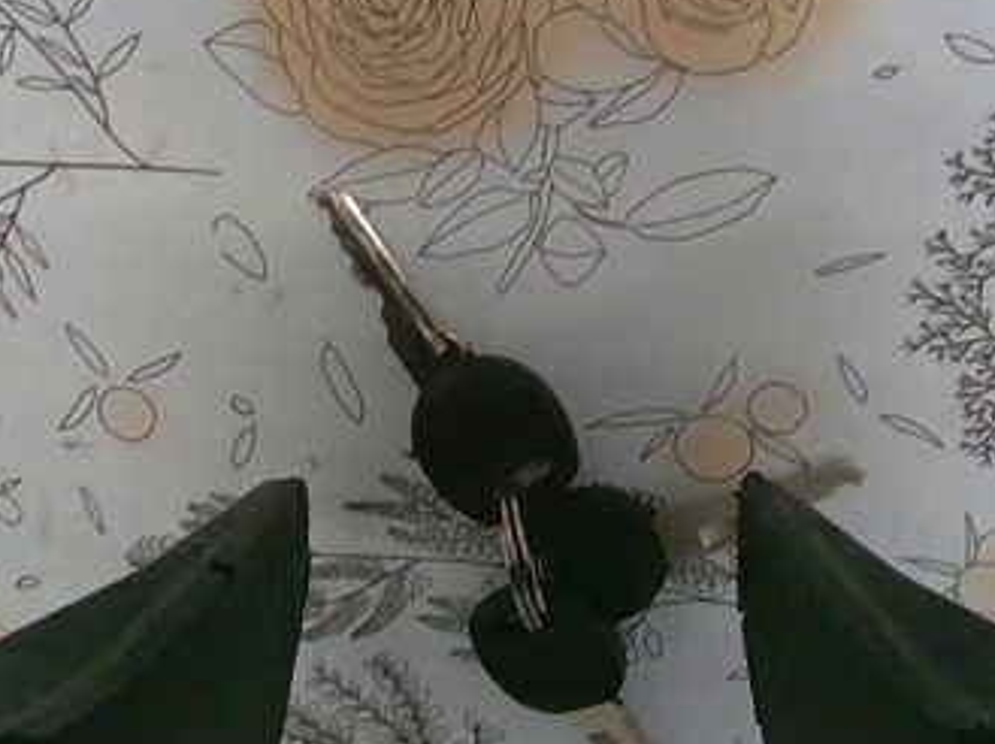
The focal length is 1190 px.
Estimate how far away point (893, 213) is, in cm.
16.1
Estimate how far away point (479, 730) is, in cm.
19.5
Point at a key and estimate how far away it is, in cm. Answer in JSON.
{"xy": [491, 424], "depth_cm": 16.9}
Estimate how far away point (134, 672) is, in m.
0.086
